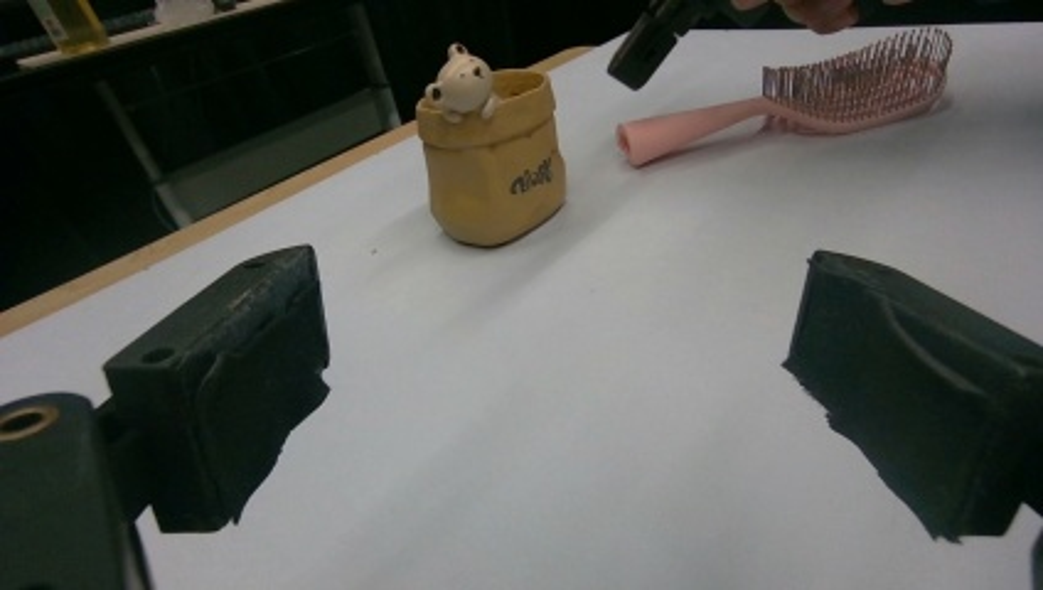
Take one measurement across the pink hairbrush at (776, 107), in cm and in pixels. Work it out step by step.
True span ~ 22.9 cm
Edge pixels: (622, 147), (946, 65)
Span in pixels = sqrt((946 - 622)**2 + (147 - 65)**2) = 334 px
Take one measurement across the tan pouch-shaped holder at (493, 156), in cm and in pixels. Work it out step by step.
True span ~ 7.2 cm
Edge pixels: (429, 169), (556, 148)
Span in pixels = sqrt((556 - 429)**2 + (169 - 148)**2) = 129 px
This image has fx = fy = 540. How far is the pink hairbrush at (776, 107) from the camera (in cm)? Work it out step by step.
Depth = focal length * true span / span in pixels = 540 * 22.9 / 334 = 37.0 cm
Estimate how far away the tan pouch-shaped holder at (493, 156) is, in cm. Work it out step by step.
Depth = focal length * true span / span in pixels = 540 * 7.2 / 129 = 30.1 cm
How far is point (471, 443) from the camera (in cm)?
20.0
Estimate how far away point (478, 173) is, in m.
0.283
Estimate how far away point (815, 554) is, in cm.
14.9
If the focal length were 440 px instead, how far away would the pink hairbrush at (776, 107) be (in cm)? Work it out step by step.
Depth = focal length * true span / span in pixels = 440 * 22.9 / 334 = 30.2 cm
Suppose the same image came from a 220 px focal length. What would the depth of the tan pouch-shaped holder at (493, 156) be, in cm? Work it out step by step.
Depth = focal length * true span / span in pixels = 220 * 7.2 / 129 = 12.3 cm
